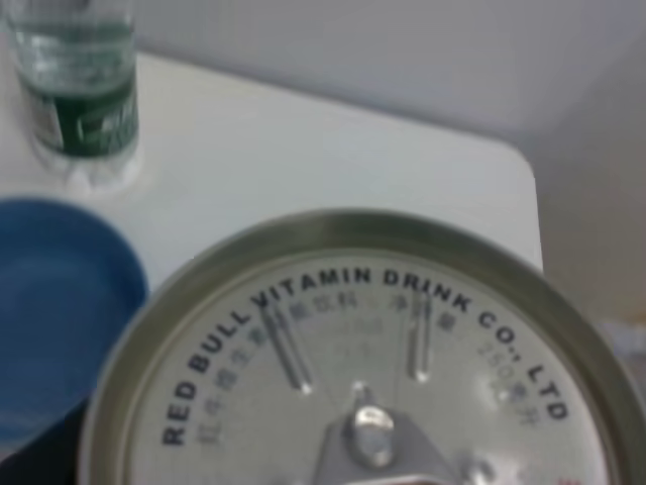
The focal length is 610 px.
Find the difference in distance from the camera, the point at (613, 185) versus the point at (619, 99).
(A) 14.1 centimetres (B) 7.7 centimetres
(B)
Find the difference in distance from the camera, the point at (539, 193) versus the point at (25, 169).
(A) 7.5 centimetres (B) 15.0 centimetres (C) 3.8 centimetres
(B)
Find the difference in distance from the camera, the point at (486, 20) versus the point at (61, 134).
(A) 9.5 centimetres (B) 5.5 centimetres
(B)
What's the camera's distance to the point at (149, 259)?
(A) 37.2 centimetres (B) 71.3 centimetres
(A)
